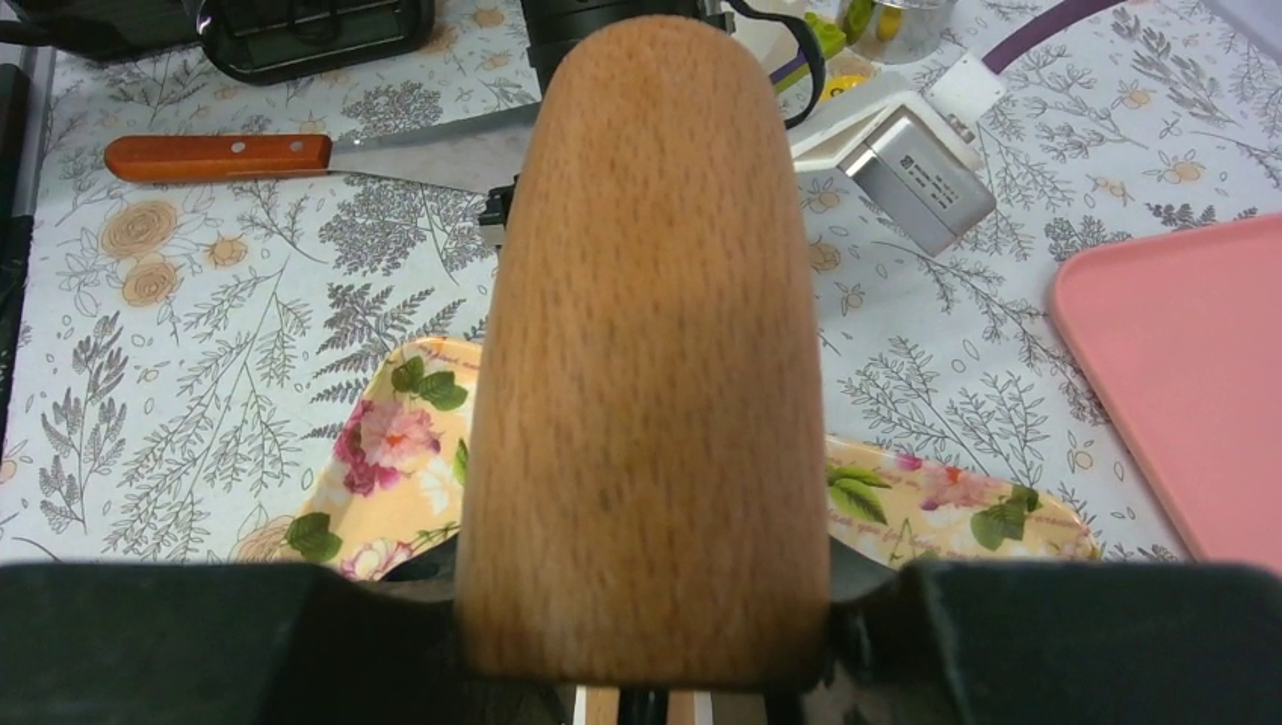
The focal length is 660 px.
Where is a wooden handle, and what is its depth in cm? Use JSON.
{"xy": [643, 580], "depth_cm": 5.3}
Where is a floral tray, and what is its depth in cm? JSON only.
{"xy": [915, 506], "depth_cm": 26.1}
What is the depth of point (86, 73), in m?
0.409
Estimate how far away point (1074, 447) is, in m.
0.275
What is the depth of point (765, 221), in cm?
6.6
